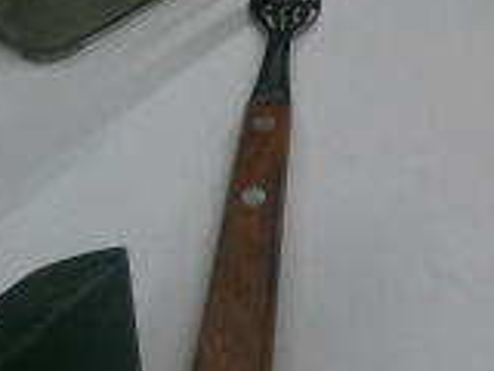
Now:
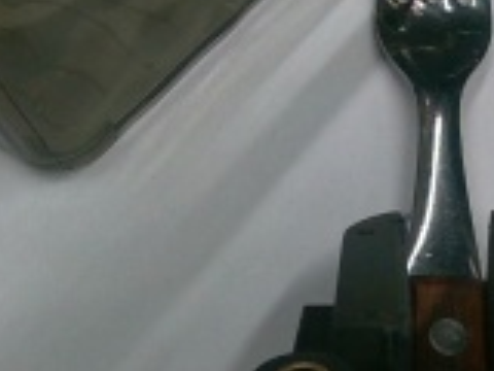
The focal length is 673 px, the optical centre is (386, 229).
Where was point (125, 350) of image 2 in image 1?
[75, 142]
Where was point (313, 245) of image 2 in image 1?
[196, 102]
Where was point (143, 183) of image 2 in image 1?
[95, 70]
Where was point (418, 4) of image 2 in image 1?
out of view
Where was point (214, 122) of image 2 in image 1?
[143, 44]
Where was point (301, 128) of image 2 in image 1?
[196, 50]
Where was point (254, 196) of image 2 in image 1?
[163, 79]
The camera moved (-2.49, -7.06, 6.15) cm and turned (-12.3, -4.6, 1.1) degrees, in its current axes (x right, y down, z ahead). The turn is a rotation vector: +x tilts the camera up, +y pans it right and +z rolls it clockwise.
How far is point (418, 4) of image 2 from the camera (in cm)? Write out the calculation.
In image 1: out of view, so can't triangulate
Depth by eye: about 13.0 cm
